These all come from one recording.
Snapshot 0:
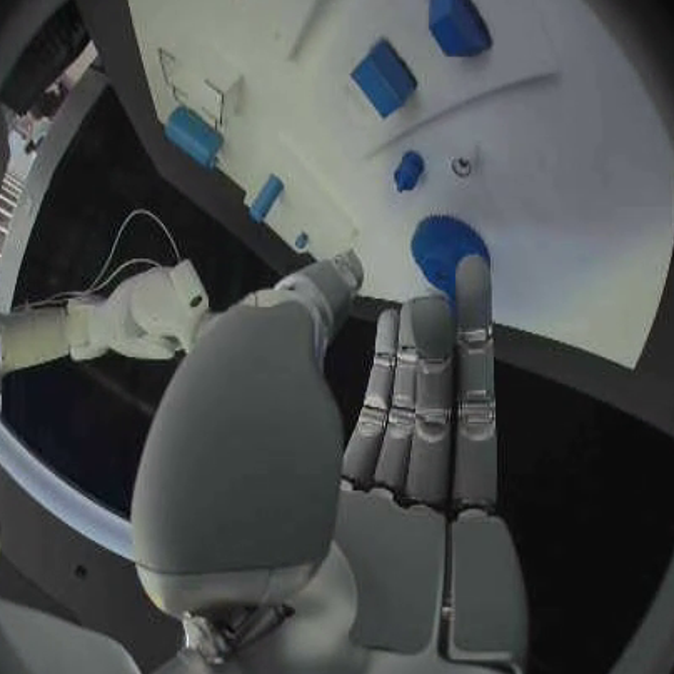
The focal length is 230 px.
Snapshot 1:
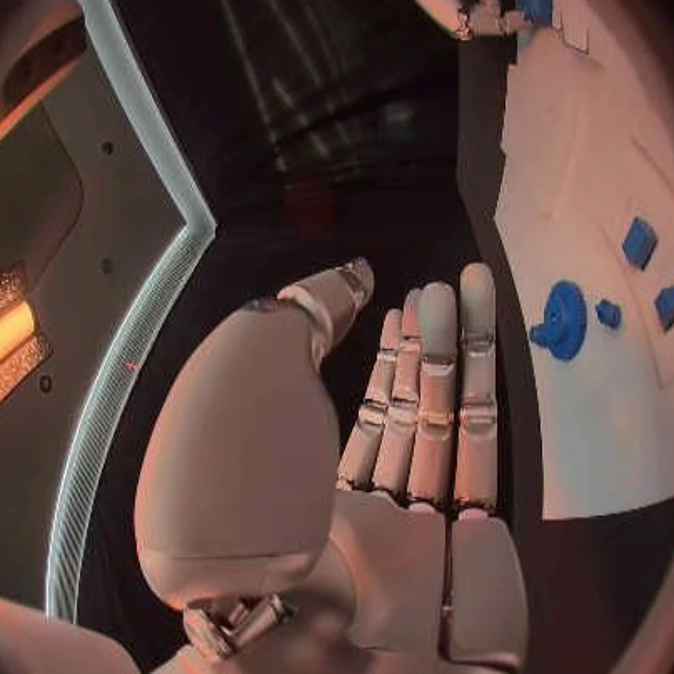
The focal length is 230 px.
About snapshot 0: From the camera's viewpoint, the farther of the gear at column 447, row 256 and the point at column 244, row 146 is the point at column 244, row 146.
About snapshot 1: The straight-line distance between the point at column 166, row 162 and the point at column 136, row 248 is 58.2 cm.
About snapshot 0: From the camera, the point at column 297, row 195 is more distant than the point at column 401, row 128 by 12.0 cm.
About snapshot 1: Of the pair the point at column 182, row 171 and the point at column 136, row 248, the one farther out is the point at column 182, row 171.
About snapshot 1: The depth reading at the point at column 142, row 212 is 111.3 cm.
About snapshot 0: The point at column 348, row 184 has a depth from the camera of 16.9 cm.
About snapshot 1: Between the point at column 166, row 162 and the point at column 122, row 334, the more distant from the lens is the point at column 166, row 162.
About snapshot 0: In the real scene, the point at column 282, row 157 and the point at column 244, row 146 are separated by 5.6 cm, point to point.
